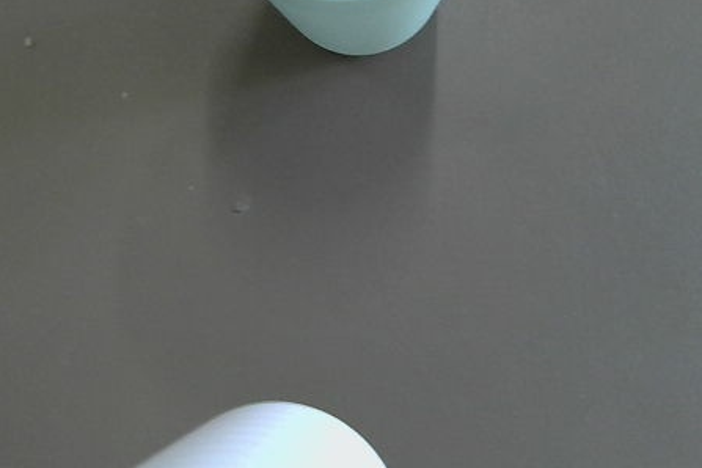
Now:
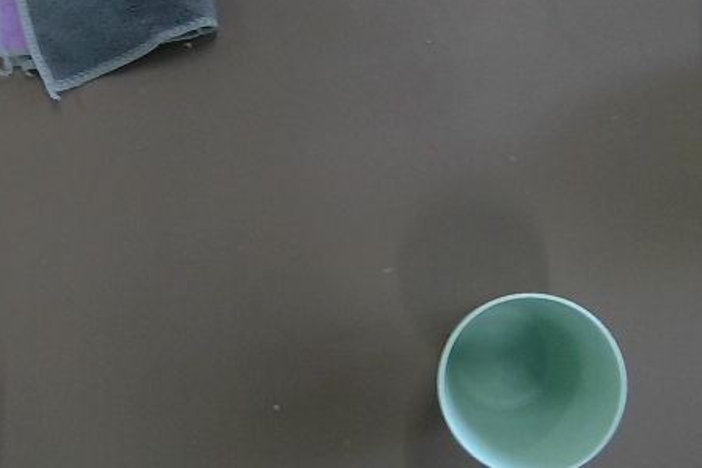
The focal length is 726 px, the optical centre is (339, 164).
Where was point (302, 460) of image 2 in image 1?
[53, 120]
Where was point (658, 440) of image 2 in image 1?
[584, 113]
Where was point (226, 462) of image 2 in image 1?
out of view
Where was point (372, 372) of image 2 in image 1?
[170, 2]
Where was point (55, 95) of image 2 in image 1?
out of view
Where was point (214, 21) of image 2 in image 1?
out of view
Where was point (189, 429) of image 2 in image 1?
out of view
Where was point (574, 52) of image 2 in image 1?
out of view
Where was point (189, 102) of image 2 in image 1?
out of view
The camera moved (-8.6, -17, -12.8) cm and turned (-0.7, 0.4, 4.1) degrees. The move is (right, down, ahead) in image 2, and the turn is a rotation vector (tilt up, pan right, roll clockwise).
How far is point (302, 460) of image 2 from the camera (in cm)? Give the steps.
Same point in image 1: (53, 120)
Lens distortion: small
With the camera's turn undone = (53, 120) rotated by (0.7, -0.4, -4.1) degrees = (44, 132)
Shift in y = 132 - 460 = -328 px
Pixels from centre = 132 - 164 = -32 px
Depth = (focal length * move down - pixels from centre * move ahead) / shift = (726 * (-17) - (-32) * (-12.8)) / (-328) = (-12342 - 409.6) / (-328) = -12751.6 / (-328) = 38.9 cm
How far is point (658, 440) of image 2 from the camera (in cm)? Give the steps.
Same point in image 1: (584, 113)
Lens distortion: small
With the camera's turn undone = (584, 113) rotated by (0.7, -0.4, -4.1) degrees = (574, 87)
Shift in y = 87 - 440 = -353 px
Pixels from centre = 87 - 164 = -77 px
Depth = (focal length * move down - pixels from centre * move ahead) / shift = (726 * (-17) - (-77) * (-12.8)) / (-353) = (-12342 - 985.6) / (-353) = -13327.6 / (-353) = 37.8 cm
